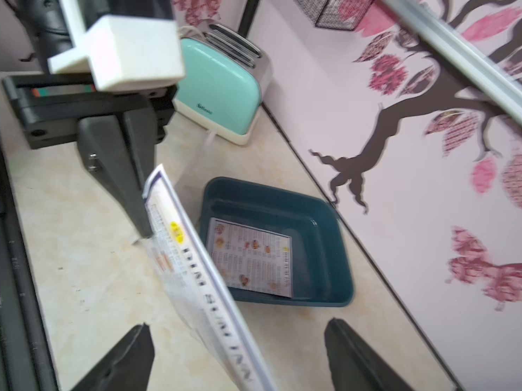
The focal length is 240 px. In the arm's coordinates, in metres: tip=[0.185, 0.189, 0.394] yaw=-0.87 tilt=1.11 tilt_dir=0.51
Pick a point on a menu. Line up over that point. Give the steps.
Menu: at (196, 280)
Spot straight below the gripper: (157, 368)
Error right in the picture ≈ -0.011 m, after correcting for the viewing angle (in raw pixels, the point is right of the landing spot)
Error up in the picture ≈ 0.035 m
Picture right, in the arm's axes = (cos(yaw), sin(yaw)) = (cos(-0.87), sin(-0.87)) = (0.645, -0.764)
Picture up, in the arm's axes = (-sin(yaw), cos(yaw)) = (0.764, 0.645)
Move = error right * picture right + error up * picture up = -0.011 * (0.645, -0.764) + 0.035 * (0.764, 0.645) = (0.020, 0.031) m
Target = tip + move = (0.185, 0.189) + (0.020, 0.031) = (0.205, 0.220) m
Distance to move = sqrt(0.020^2 + 0.031^2) = 0.037 m
Lined up already (within 0.02 m)? 0.037 >= 0.02, so no
